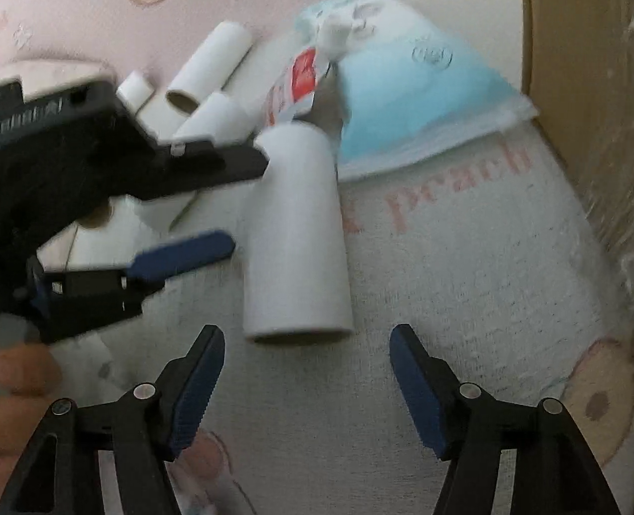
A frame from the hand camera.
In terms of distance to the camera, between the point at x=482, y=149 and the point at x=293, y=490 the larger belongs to the point at x=482, y=149.
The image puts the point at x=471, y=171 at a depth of 135 mm.
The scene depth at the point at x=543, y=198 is 116 mm.
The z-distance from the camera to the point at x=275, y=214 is 132 mm.
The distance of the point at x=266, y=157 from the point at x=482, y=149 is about 109 mm.
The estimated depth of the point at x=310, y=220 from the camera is 130 mm.
